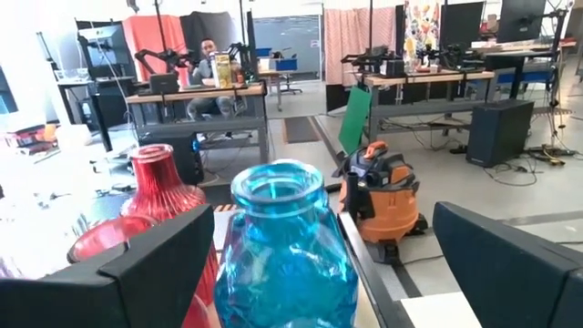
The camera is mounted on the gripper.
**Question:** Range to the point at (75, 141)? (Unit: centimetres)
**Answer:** Approximately 400.1 cm

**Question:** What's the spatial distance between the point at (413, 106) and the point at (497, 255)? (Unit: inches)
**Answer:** Approximately 141.2 in

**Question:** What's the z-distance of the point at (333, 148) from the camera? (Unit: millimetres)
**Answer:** Approximately 3625 mm

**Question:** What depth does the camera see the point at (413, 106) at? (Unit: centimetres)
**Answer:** Approximately 336.0 cm

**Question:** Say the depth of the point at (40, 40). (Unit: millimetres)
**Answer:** Approximately 4045 mm

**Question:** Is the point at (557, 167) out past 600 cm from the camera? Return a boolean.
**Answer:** False

